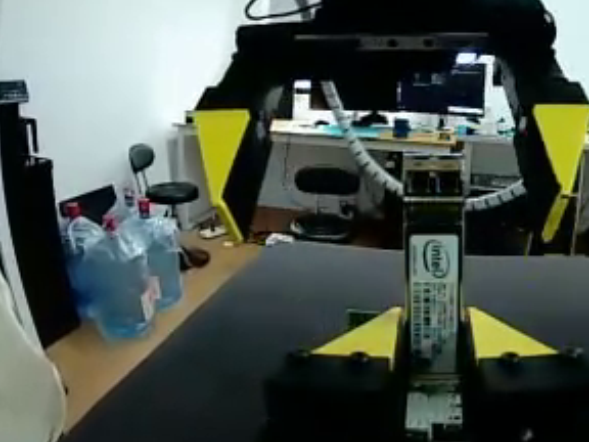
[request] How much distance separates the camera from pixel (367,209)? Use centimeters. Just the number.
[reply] 290
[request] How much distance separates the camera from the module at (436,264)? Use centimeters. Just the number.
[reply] 10
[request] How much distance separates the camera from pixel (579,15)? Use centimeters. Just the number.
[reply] 219
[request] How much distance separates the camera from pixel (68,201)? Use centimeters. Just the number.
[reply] 209
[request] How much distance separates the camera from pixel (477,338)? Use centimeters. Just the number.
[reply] 9
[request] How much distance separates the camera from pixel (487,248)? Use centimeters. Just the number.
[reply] 222
